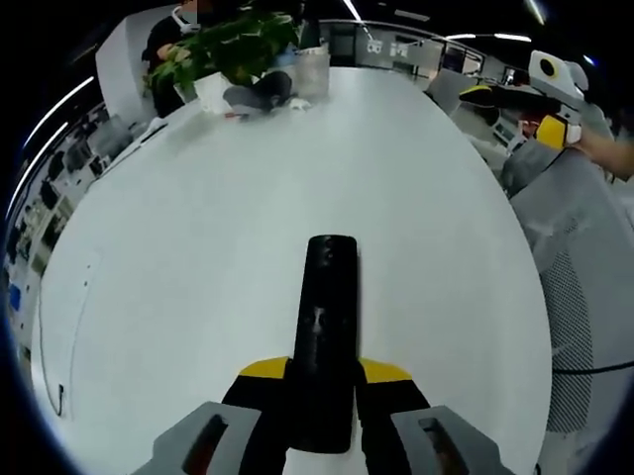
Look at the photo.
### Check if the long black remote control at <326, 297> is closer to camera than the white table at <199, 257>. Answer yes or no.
Yes.

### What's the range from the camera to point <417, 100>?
45.7 cm.

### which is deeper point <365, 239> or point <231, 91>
Point <231, 91>.

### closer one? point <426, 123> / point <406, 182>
Point <406, 182>.

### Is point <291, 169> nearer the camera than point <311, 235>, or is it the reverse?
Point <311, 235>.

